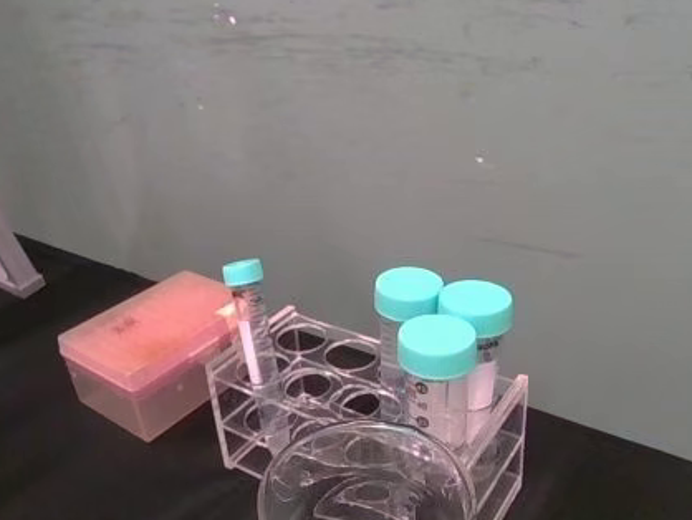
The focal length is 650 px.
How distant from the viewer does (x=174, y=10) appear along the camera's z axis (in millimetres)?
835

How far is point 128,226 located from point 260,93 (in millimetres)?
427

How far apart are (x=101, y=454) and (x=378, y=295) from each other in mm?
217

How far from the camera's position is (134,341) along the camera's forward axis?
16.62 inches

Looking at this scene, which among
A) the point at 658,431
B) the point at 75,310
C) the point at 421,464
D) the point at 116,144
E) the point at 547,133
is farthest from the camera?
the point at 116,144

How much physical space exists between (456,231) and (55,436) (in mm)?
468

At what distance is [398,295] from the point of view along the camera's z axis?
318 millimetres

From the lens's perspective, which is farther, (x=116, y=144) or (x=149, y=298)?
(x=116, y=144)

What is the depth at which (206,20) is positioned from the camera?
0.813 metres

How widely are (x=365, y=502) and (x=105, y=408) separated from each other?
0.327 metres

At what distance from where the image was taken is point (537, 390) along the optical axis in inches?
29.95

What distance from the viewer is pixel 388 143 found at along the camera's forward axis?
738mm

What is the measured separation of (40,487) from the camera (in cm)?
38.3

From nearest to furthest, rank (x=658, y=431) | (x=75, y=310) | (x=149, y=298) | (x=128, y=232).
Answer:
1. (x=149, y=298)
2. (x=75, y=310)
3. (x=658, y=431)
4. (x=128, y=232)

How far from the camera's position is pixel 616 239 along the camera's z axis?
25.08 inches

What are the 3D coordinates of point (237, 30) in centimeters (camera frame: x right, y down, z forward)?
(-13.2, -27.9, 79.1)

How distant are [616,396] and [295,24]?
0.541 m

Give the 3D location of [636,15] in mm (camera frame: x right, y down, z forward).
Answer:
(240, -202, 549)

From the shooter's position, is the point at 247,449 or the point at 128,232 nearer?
the point at 247,449

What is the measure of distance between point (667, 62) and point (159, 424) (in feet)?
1.609

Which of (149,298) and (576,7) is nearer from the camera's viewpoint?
(149,298)

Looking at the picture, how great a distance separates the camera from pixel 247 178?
0.889 m

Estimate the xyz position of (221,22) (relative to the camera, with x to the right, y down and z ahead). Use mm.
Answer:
(-154, -293, 800)
